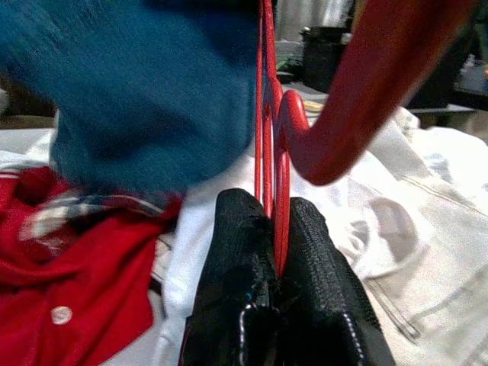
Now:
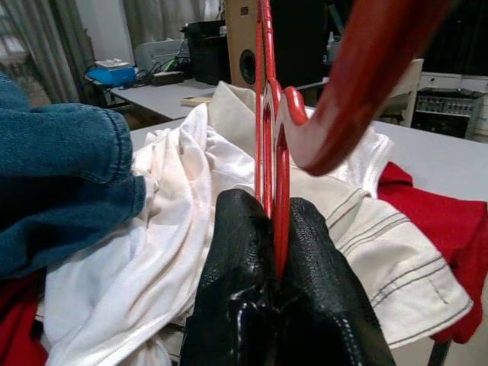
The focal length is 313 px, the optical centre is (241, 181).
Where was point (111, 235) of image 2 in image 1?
hidden
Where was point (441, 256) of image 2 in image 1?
out of view
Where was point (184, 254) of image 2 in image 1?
hidden
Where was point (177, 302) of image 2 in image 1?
hidden
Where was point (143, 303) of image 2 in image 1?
hidden
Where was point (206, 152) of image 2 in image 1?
hidden
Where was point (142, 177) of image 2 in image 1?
hidden
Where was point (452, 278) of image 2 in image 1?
out of view
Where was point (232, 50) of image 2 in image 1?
hidden
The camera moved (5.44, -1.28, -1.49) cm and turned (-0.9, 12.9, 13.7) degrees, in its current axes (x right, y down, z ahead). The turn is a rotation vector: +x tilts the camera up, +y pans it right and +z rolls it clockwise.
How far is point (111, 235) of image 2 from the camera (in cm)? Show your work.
In image 1: hidden, so can't triangulate
Estimated depth: about 24.5 cm
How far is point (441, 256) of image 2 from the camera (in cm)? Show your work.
In image 1: out of view, so can't triangulate
Estimated depth: about 21.3 cm
